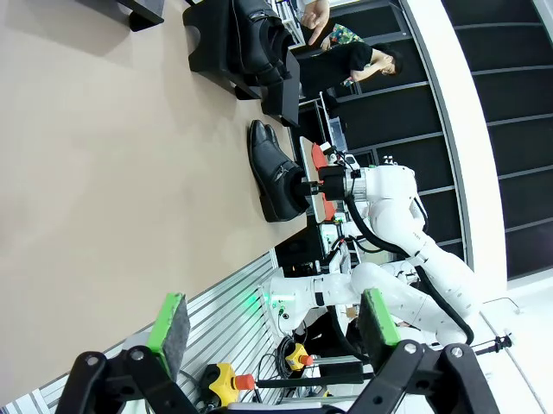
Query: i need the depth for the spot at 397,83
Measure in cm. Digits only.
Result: 450.3
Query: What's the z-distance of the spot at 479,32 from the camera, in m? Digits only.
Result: 3.590
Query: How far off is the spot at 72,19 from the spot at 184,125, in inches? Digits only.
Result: 10.4
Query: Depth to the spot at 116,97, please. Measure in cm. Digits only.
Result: 34.7
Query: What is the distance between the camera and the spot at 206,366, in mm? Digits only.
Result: 630
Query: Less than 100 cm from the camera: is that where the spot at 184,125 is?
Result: Yes
